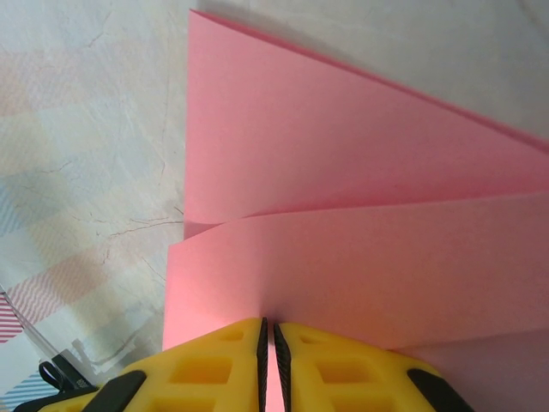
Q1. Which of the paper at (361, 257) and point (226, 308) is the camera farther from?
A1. Between the paper at (361, 257) and point (226, 308), the one lying at greater depth is point (226, 308).

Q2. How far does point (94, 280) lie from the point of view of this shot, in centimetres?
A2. In this image, the depth of point (94, 280) is roughly 18.3 centimetres.

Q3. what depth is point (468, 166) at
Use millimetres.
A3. Looking through the camera, point (468, 166) is about 46 millimetres away.

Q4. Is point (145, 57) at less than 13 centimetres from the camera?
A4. Yep

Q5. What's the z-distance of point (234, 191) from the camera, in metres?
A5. Point (234, 191) has a depth from the camera of 0.078 metres.

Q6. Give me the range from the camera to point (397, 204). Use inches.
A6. From the viewpoint of this photo, point (397, 204) is 2.1 inches away.

